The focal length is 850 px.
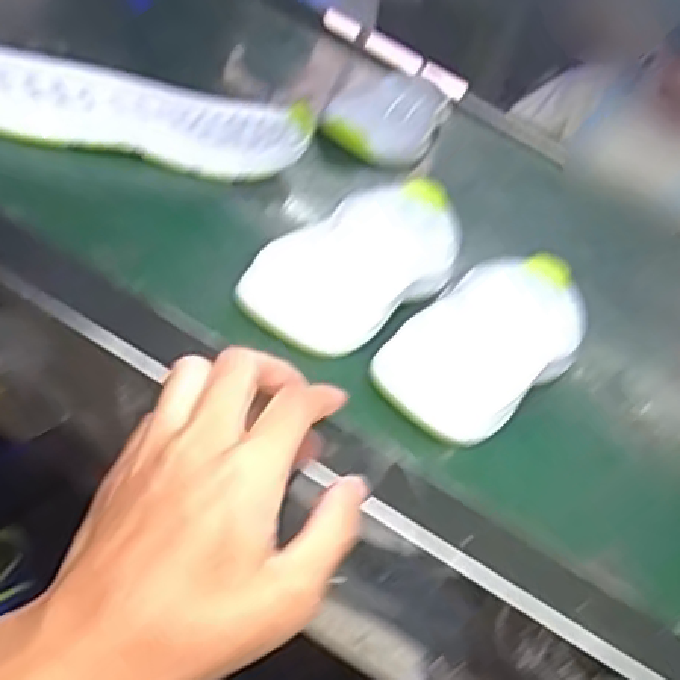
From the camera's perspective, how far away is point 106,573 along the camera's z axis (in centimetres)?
28.2

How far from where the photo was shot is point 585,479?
1.443 feet

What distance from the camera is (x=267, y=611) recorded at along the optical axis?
0.288 meters

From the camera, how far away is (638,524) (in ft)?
1.397

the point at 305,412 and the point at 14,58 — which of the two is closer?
the point at 305,412

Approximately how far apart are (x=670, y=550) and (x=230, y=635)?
246mm

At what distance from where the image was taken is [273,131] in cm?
63.7

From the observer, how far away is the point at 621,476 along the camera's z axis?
45.6cm

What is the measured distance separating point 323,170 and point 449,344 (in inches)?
10.34

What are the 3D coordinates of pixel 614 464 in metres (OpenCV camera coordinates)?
(0.152, 0.069, 0.464)

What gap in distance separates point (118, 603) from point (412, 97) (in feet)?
2.184

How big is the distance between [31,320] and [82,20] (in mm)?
336

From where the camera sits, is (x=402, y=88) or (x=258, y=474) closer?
(x=258, y=474)

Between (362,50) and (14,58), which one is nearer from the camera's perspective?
(14,58)

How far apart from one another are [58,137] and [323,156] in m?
0.230

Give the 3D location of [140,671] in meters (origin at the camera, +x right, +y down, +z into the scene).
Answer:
(-0.062, 0.104, 0.266)

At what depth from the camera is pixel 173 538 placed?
0.942ft

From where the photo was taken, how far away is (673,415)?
54.3 centimetres

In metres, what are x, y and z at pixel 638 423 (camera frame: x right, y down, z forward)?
(0.183, 0.051, 0.513)

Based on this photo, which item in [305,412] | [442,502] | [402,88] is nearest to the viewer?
[305,412]

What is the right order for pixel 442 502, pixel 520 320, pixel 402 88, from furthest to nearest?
pixel 402 88, pixel 520 320, pixel 442 502

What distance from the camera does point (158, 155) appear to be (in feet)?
1.850

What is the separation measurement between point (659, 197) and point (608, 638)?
44.91 inches
